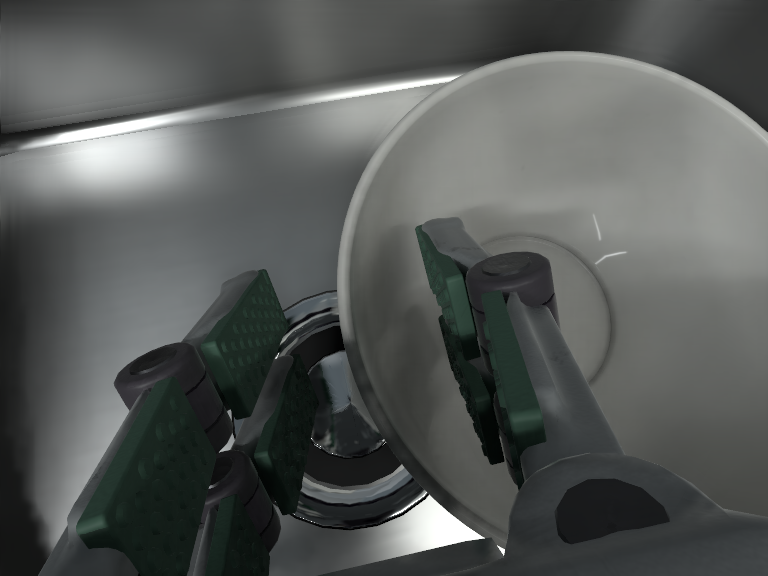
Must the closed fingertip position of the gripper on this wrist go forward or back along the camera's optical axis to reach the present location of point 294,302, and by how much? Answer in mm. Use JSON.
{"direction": "forward", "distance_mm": 59}

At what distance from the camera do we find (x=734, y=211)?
0.157 meters

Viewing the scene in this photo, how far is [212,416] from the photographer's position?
9.3 centimetres

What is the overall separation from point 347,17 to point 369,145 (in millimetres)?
51

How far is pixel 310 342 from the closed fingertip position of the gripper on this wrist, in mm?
61

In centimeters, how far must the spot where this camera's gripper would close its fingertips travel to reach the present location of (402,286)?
4.3

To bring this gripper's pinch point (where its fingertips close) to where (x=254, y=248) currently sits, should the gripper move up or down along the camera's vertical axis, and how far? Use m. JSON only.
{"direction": "up", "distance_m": 0.033}

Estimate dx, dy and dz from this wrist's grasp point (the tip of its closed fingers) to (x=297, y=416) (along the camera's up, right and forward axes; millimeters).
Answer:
(-20, -19, 1)

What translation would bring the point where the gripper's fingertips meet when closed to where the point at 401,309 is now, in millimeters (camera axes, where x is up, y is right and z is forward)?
(9, 12, 35)

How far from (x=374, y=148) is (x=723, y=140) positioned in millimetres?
129

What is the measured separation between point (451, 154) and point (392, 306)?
58mm

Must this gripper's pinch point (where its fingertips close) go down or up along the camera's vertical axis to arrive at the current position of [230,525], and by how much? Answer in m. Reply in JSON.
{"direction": "down", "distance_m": 0.029}

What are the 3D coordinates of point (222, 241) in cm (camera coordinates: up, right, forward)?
(1.9, -6.8, 19.1)

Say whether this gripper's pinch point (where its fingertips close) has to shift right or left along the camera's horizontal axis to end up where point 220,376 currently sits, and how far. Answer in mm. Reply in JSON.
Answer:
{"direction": "left", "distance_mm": 29}

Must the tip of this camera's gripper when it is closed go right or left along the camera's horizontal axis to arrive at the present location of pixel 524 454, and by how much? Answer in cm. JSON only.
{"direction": "right", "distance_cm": 2.2}

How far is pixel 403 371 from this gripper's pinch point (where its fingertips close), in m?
0.029

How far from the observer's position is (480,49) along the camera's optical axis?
211 mm

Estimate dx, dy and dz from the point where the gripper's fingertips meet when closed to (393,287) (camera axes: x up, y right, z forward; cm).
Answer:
(1.7, 0.9, 3.3)

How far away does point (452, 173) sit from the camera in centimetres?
16.8

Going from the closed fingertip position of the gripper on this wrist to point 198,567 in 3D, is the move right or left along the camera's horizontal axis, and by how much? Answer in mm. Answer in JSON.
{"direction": "left", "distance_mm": 27}
